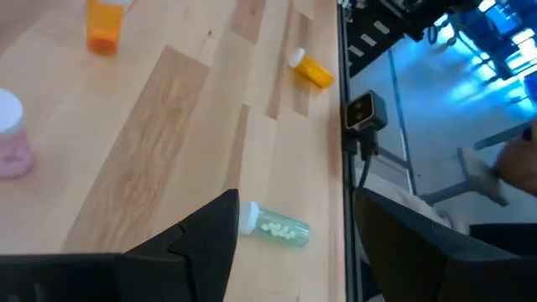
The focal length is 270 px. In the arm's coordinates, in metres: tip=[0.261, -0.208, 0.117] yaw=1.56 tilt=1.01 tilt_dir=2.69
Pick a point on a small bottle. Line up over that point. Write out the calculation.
Small bottle: at (262, 222)
Spot straight below the gripper: (190, 250)
Gap right in the picture ≈ 0.049 m
Gap up in the picture ≈ 0.024 m
Picture right, in the arm's axes = (cos(yaw), sin(yaw)) = (cos(1.56), sin(1.56)) = (0.011, 1.000)
Picture up, in the arm's axes = (-sin(yaw), cos(yaw)) = (-1.000, 0.011)
Move = gap right × picture right + gap up × picture up = 0.049 × (0.011, 1.000) + 0.024 × (-1.000, 0.011) = (-0.023, 0.049) m
Goal = tip + move = (0.261, -0.208) + (-0.023, 0.049) = (0.238, -0.159) m
Distance to move = √((-0.023)² + 0.049²) = 0.054 m
Lined up before the move (within 0.02 m)? 0.054 ≥ 0.02, so no
